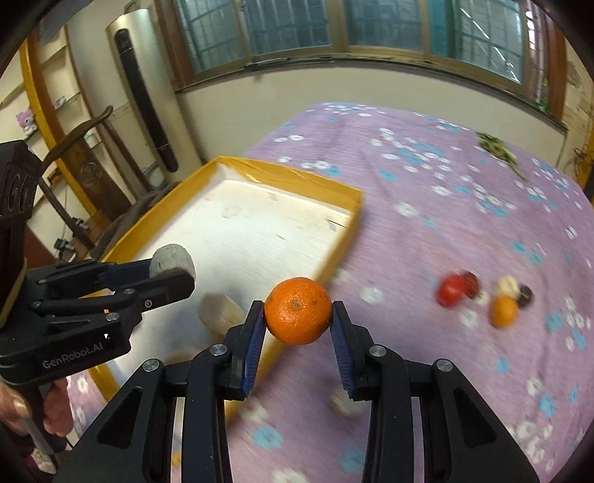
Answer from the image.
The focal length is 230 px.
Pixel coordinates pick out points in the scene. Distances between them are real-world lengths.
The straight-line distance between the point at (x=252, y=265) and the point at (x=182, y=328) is 0.098 m.
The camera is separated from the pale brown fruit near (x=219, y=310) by 0.175 m.
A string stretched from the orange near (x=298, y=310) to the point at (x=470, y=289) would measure 0.176 m.
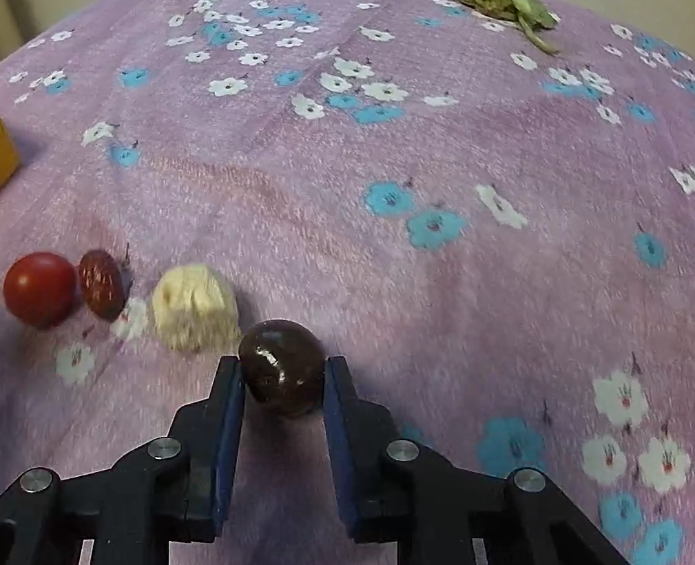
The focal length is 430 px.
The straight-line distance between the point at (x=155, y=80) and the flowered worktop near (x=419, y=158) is 0.196 m.
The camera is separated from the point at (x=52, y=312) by 0.133 m.
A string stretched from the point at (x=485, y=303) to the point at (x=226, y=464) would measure 0.106 m.
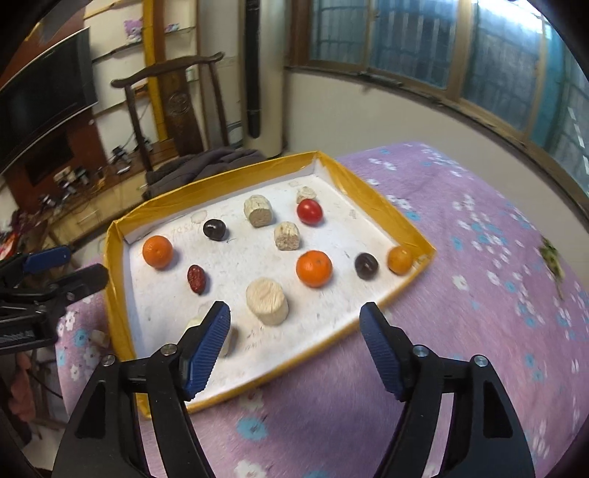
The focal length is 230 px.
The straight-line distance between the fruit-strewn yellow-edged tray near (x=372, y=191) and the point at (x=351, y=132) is 1.392 m.
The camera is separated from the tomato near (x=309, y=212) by 0.262 m.
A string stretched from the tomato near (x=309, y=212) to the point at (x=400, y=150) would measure 0.378 m.
